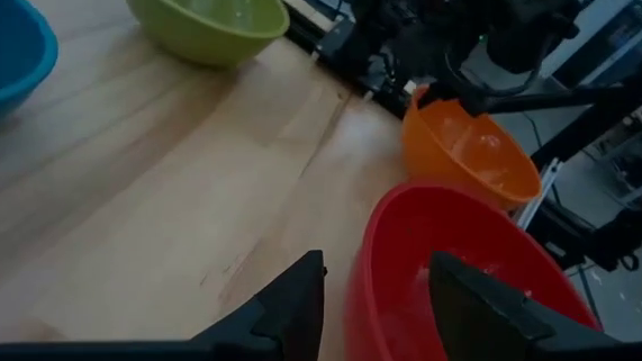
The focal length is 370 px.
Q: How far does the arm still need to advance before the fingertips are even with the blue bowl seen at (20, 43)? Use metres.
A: around 0.18m
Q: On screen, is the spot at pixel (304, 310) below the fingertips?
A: yes
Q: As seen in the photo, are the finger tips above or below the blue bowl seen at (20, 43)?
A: below
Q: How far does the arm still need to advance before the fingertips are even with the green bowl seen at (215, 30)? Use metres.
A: around 0.30m
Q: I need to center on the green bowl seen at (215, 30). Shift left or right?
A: left
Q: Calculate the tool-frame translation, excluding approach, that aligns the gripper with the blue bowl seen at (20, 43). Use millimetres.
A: left 241mm and up 76mm
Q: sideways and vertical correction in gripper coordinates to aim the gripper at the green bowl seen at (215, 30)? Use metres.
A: left 0.14m and up 0.10m
